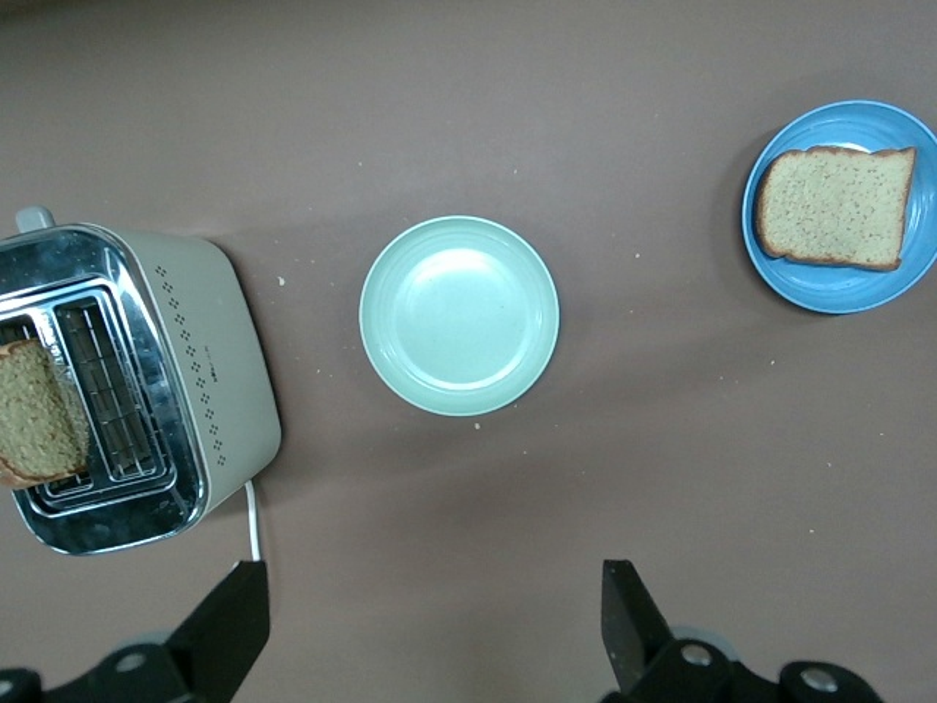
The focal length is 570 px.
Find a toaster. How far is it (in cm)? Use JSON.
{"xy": [138, 314], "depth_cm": 41.3}
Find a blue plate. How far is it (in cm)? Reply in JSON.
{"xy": [864, 125], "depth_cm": 53.6}
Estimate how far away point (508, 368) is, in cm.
58.4
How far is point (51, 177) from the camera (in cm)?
58.1
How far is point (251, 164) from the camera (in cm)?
57.3
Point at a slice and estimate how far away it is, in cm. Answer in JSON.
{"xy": [830, 204], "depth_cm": 53.7}
